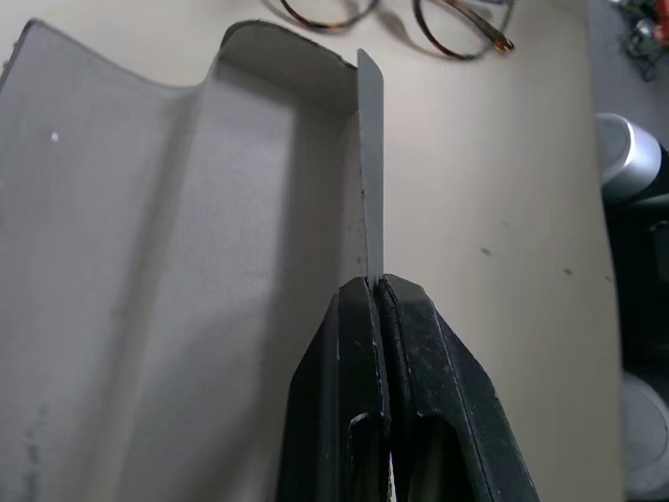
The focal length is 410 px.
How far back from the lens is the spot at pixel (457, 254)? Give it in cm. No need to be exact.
15
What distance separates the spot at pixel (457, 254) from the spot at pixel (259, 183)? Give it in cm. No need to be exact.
8
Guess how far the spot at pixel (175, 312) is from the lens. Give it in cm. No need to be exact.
10
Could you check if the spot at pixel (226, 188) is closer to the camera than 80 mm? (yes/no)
No.
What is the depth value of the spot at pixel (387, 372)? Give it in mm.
67
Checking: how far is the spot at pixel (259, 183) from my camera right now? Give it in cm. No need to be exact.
13
